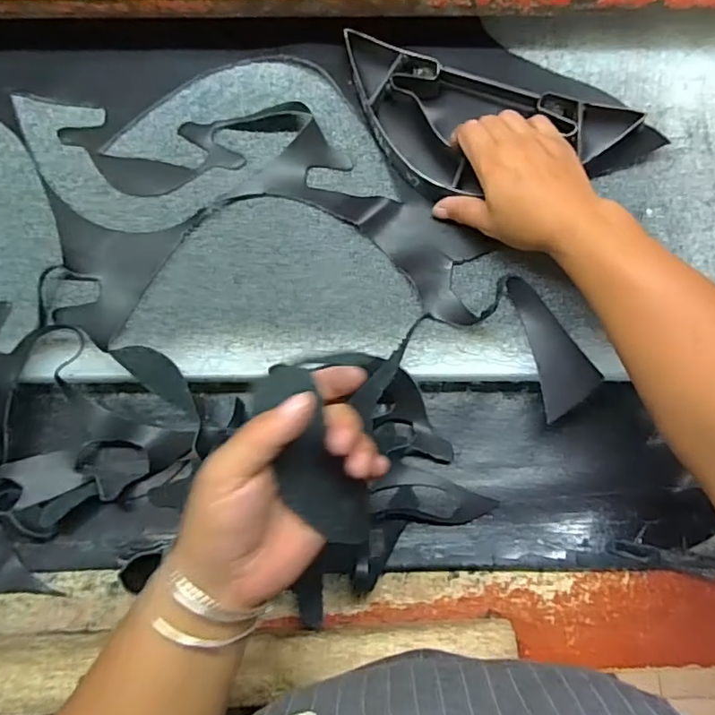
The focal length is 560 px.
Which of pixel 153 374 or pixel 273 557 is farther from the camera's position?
pixel 153 374

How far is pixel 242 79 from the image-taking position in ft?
1.694

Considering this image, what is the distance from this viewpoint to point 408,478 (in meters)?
0.461

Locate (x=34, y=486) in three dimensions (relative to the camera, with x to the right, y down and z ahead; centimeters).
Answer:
(-23.7, 9.3, 46.2)

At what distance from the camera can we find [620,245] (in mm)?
346

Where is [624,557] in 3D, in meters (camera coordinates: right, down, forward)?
(0.207, 0.151, 0.415)

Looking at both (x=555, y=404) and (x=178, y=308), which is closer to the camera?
(x=555, y=404)

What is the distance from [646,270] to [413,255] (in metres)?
0.191

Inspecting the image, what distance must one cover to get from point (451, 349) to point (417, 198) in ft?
0.448

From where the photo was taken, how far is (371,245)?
47.0 cm

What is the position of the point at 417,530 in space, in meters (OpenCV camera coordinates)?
(0.052, 0.133, 0.446)

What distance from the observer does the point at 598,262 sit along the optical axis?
13.92 inches

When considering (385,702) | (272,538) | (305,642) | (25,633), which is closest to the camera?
(385,702)

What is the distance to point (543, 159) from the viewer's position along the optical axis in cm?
38.5

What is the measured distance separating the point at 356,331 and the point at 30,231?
29.5 cm

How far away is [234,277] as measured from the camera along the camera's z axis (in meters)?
0.482

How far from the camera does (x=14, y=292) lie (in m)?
0.502

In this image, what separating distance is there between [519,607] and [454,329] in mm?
219

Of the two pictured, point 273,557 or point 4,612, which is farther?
point 4,612

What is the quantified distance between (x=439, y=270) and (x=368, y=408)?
128mm

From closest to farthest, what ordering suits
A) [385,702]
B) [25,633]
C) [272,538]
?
[385,702], [272,538], [25,633]

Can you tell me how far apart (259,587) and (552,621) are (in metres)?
0.237

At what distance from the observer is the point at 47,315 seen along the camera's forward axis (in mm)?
488
